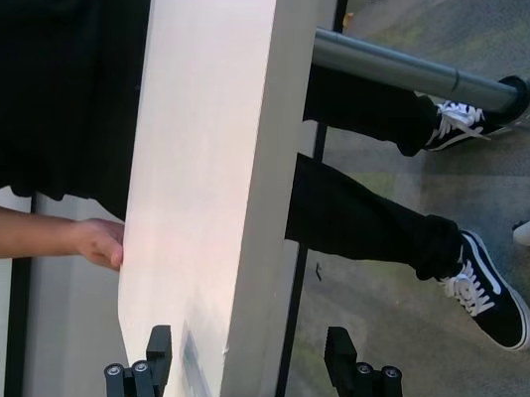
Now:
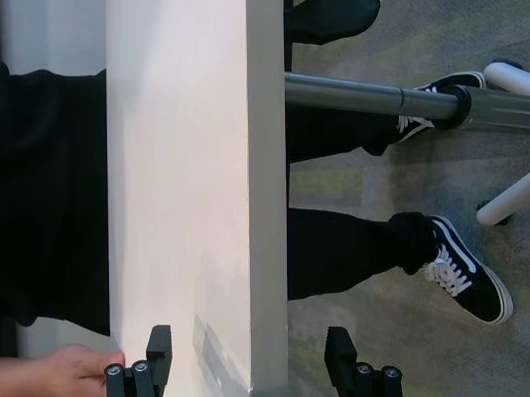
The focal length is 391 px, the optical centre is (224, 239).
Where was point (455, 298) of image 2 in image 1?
[474, 318]
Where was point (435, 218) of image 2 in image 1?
[465, 233]
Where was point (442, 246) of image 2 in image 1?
[467, 262]
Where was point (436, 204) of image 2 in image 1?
[468, 219]
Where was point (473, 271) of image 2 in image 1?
[498, 292]
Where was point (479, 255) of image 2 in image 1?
[507, 277]
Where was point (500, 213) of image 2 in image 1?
out of view
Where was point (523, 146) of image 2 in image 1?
out of view
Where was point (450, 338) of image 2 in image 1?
[463, 360]
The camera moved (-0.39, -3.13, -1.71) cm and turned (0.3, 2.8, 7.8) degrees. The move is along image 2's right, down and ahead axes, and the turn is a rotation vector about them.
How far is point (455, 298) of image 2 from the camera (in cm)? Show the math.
In image 1: (474, 318)
Lens distortion: small
Corrected for the turn = (474, 318) rotated by (-0.3, -2.8, -7.8) degrees = (456, 285)
Disparity in y = 285 - 298 = -13 px
Pixels from centre = 285 - 239 = 46 px
Depth = (focal length × move down - pixels from centre × move ahead) / disparity = (391 × (-3.13) - 46 × (-1.71)) / (-13) = (-1223.83 - (-78.66)) / (-13) = -1145.17 / (-13) = 88.1 cm
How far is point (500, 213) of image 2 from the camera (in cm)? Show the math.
In image 1: out of view, so can't triangulate
Depth ≈ 74.4 cm
